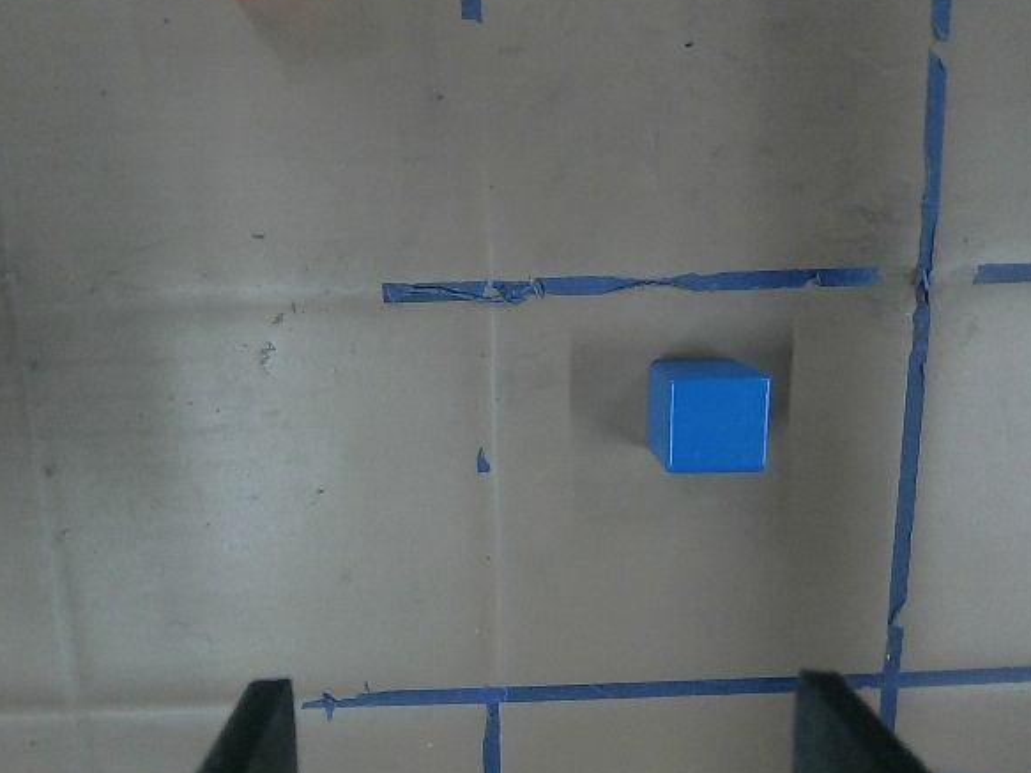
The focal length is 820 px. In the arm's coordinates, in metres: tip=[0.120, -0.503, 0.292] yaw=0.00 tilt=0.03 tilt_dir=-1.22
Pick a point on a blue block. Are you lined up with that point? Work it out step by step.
Blue block: pixel (710, 405)
Where the gripper would land: (497, 428)
Error right in the picture ~ 0.102 m
Error up in the picture ~ 0.018 m
Picture right, in the arm's axes = (cos(yaw), sin(yaw)) = (cos(0.00), sin(0.00)) = (1.000, 0.000)
Picture up, in the arm's axes = (-sin(yaw), cos(yaw)) = (0.000, 1.000)
Move = error right * picture right + error up * picture up = 0.102 * (1.000, 0.000) + 0.018 * (0.000, 1.000) = (0.102, 0.018) m
Target = tip + move = (0.120, -0.503) + (0.102, 0.018) = (0.222, -0.485) m
Length of the move = sqrt(0.102**2 + 0.018**2) = 0.104 m
Lined up (within 0.02 m)? 0.104 >= 0.02, so no
